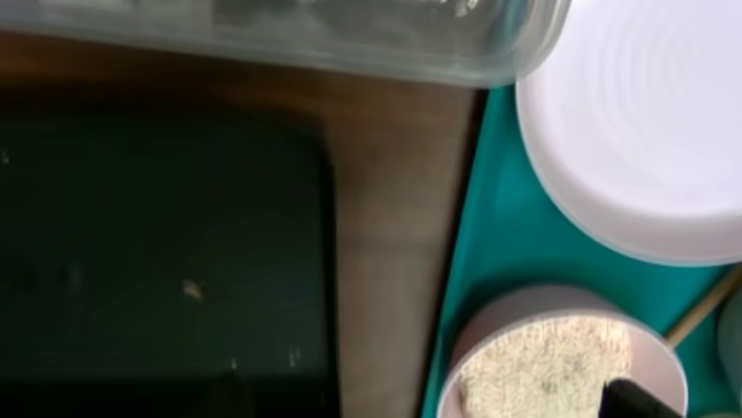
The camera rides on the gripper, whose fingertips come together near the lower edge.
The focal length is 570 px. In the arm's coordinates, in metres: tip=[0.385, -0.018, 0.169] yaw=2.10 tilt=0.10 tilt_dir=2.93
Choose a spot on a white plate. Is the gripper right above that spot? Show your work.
White plate: pixel (728, 97)
Going straight down, the gripper lands at: (401, 133)
Gap right in the image ≈ 0.148 m
Gap up in the image ≈ 0.018 m
Image right, in the arm's axes = (cos(yaw), sin(yaw)) = (cos(2.10), sin(2.10)) = (-0.505, 0.863)
Image up, in the arm's axes = (-sin(yaw), cos(yaw)) = (-0.863, -0.505)
Move = gap right × image right + gap up × image up = 0.148 × (-0.505, 0.863) + 0.018 × (-0.863, -0.505) = (-0.090, 0.119) m
Target = tip + move = (0.385, -0.018) + (-0.090, 0.119) = (0.295, 0.101) m
Distance to move = √((-0.090)² + 0.119²) = 0.149 m
Lined up (within 0.02 m)? 0.149 ≥ 0.02, so no
